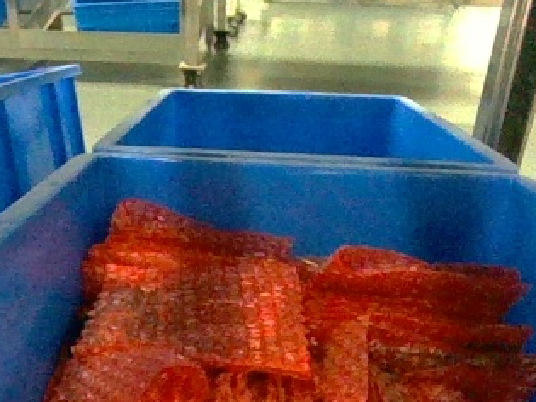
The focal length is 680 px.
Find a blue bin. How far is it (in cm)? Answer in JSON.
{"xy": [189, 121], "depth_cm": 98.3}
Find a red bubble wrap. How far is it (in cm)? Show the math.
Pixel: (230, 317)
Opposite edges: (97, 301), (302, 320)
Size in pixels = √((302 - 97)² + (320 - 301)²) = 206 px
Real size ≈ 14.2 cm
Depth = focal length · real size / size in pixels = 680 · 14.2 / 206 = 46.9 cm
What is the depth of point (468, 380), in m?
0.44
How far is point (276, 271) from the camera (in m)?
0.48
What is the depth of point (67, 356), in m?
0.47
